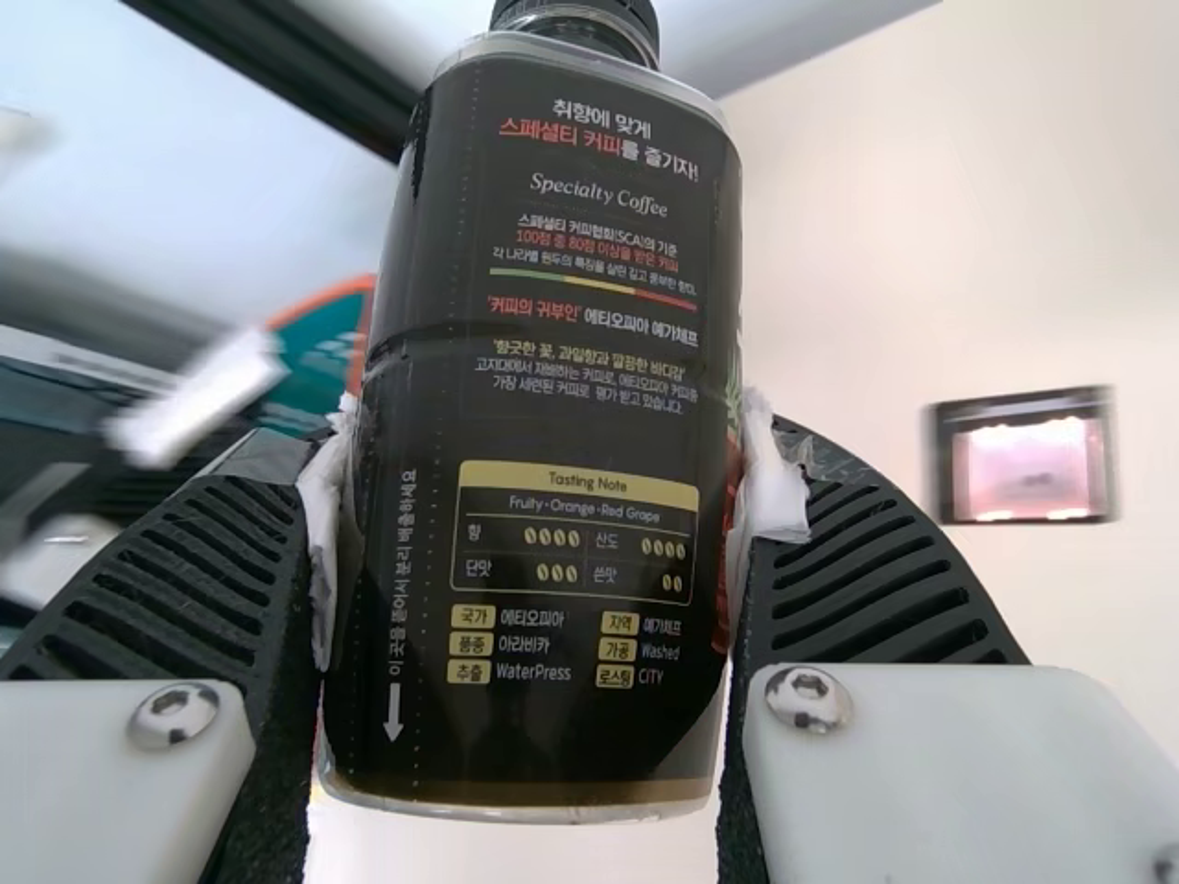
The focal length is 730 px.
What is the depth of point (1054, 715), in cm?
6.1
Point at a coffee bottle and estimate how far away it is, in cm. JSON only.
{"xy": [551, 404], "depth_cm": 9.2}
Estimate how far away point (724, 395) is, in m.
0.102
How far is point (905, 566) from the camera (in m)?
0.083
